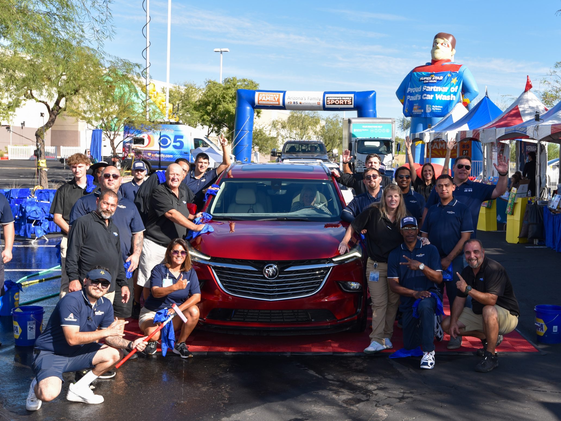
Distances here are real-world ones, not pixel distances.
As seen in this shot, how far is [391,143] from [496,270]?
2237cm

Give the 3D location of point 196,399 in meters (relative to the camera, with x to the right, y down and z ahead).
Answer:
(-0.64, 1.46, 4.86)

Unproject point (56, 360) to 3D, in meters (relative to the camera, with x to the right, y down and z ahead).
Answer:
(-1.65, 1.10, 4.61)

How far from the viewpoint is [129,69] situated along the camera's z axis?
2107 centimetres

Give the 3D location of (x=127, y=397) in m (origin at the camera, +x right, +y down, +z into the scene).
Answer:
(-1.19, 1.46, 4.90)

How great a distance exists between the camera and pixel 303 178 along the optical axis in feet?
24.9

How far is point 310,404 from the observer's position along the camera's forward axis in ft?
15.8

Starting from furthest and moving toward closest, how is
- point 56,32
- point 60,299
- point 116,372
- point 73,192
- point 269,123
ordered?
1. point 269,123
2. point 56,32
3. point 73,192
4. point 116,372
5. point 60,299

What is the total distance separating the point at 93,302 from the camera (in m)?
4.76

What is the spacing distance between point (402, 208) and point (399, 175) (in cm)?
128

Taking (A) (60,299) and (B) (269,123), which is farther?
(B) (269,123)

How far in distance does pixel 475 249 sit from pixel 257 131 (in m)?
50.4

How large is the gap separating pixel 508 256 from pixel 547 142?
5897 mm

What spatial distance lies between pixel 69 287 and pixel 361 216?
2.85m

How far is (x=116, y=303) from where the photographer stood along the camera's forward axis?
5914 millimetres

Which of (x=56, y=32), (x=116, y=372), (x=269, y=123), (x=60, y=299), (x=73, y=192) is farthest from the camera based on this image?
(x=269, y=123)

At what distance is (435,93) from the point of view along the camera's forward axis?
26355 millimetres

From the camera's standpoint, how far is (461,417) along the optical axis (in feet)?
15.1

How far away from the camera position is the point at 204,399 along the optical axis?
4.86 m

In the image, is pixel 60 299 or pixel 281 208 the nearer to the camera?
pixel 60 299

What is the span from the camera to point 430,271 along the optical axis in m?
5.86

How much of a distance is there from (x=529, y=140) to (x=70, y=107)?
15480 mm

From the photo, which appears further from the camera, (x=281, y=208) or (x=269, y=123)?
(x=269, y=123)
